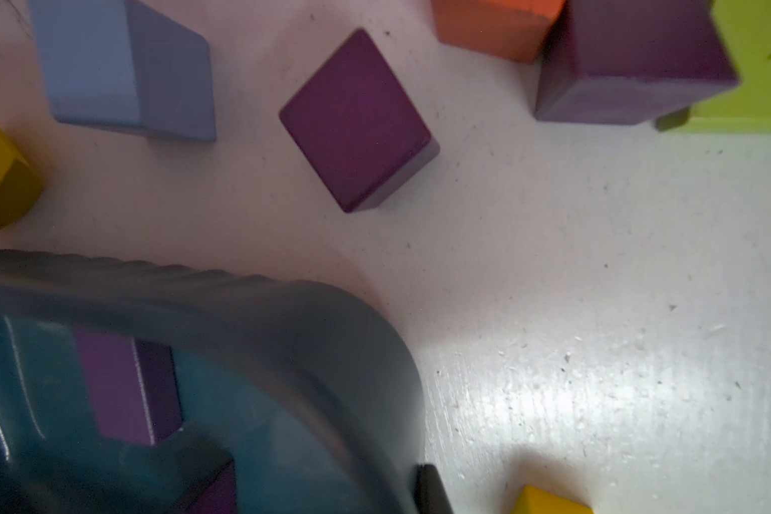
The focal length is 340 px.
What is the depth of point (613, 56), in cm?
6.5
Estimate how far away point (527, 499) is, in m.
0.132
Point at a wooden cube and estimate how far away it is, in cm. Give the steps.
Location: (354, 124)
Endpoints: (307, 158), (405, 91)
Span in pixels = √((405 - 307)² + (158 - 91)²) = 119 px
Real span ≈ 2.9 cm
Depth = focal length · real span / span in pixels = 340 · 2.9 / 119 = 8.3 cm
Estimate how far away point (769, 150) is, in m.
0.095
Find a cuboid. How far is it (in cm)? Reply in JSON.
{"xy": [127, 69], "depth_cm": 8.9}
